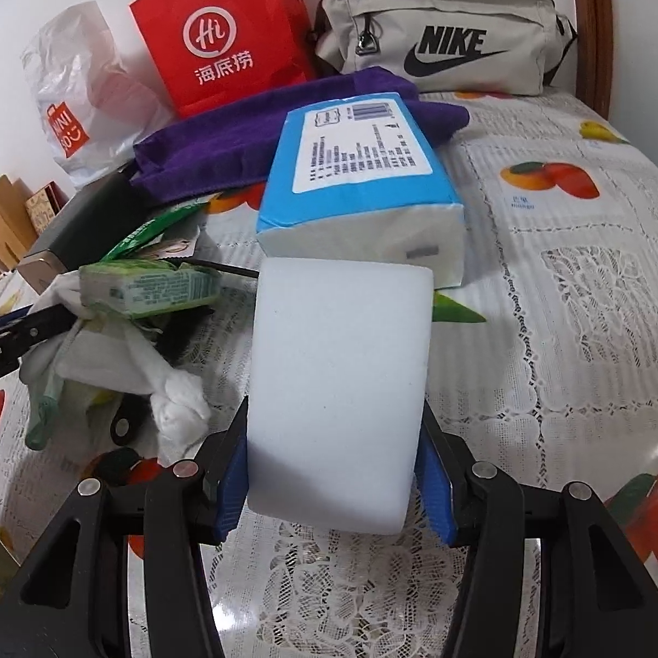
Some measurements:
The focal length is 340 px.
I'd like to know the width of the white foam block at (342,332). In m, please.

0.049 meters

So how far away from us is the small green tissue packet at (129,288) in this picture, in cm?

13.2 centimeters

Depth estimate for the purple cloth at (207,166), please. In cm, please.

26.5 centimeters

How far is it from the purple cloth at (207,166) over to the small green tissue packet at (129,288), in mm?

181 millimeters

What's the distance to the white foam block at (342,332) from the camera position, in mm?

92 millimeters

